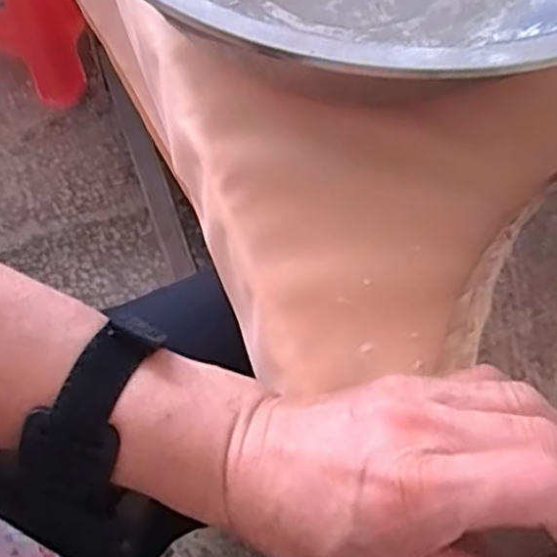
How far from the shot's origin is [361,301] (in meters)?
0.329

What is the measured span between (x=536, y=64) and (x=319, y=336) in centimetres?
14.7

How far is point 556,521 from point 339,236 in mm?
158

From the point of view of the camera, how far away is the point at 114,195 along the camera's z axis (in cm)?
110.0

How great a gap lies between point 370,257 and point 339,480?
12.7 cm

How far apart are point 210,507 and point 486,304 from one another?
0.439 feet

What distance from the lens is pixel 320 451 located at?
0.244 m

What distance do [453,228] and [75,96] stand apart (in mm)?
963

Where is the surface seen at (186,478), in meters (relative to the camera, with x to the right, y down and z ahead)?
(-0.035, 0.069, 0.261)

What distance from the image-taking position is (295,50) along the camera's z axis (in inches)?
9.93

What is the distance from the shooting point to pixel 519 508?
215mm

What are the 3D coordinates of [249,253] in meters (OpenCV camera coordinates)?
(-0.015, -0.014, 0.340)

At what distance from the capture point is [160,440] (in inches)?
10.15

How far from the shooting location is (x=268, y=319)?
1.073 ft

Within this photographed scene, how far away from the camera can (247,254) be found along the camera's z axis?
0.340 metres

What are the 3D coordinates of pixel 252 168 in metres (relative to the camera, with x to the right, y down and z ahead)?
(-0.014, -0.057, 0.349)

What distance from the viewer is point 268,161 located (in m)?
0.350

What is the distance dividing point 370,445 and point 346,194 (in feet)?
0.485
